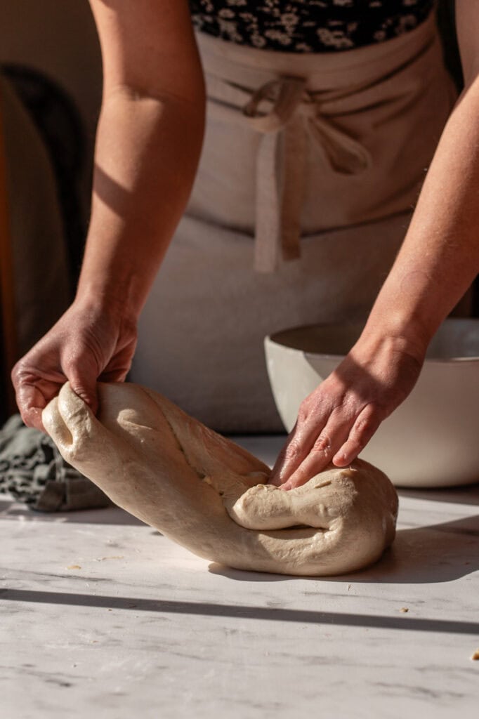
**If I'm looking through this camera, how far away is the beige apron?**
1.343 m

**How far from the beige apron at 280,196 is the stretched dough at 220,486?**
0.402 m

**Give me the depth of the stretched dough at 220,486.**
1.036 m

